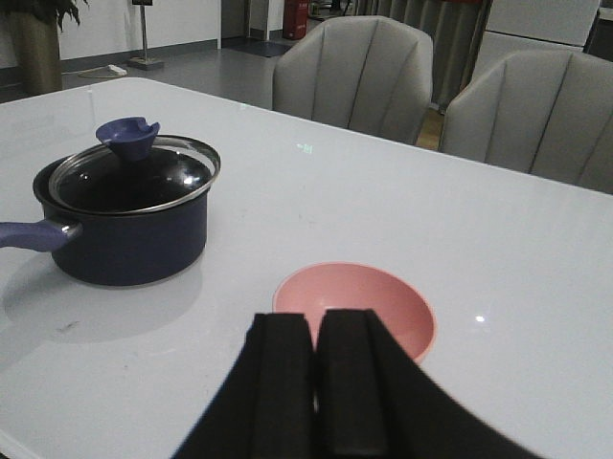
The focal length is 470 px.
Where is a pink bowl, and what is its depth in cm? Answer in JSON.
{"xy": [368, 298], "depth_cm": 45.1}
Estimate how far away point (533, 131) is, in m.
1.239
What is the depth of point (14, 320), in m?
0.420
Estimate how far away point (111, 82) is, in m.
1.092
